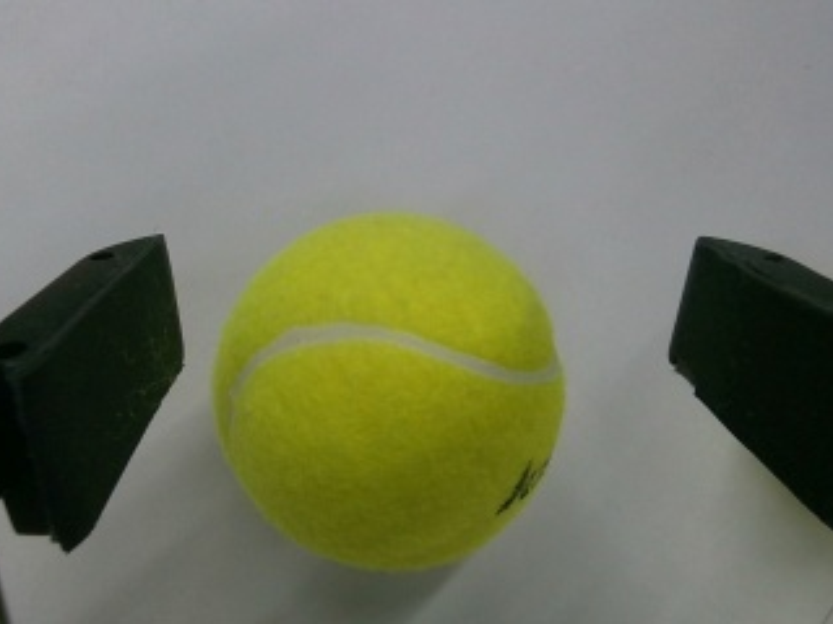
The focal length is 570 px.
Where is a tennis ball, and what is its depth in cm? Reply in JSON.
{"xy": [389, 391], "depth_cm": 8.1}
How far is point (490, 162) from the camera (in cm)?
17.3
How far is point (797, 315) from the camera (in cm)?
7.3
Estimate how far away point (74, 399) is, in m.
0.069
